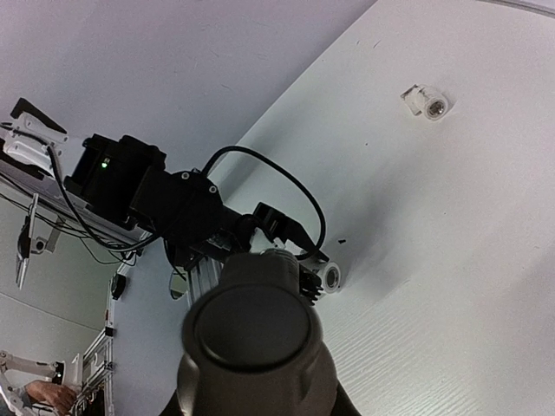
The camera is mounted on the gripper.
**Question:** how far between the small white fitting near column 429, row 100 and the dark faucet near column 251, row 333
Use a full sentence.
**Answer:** The distance separating the small white fitting near column 429, row 100 and the dark faucet near column 251, row 333 is roughly 378 millimeters.

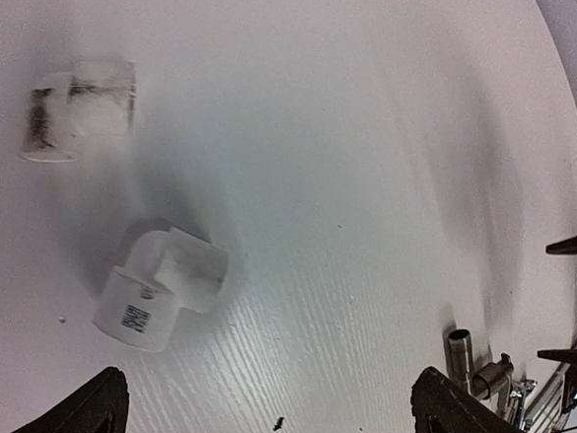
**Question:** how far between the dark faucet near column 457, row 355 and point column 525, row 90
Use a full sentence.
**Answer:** The distance separating the dark faucet near column 457, row 355 and point column 525, row 90 is roughly 341 millimeters.

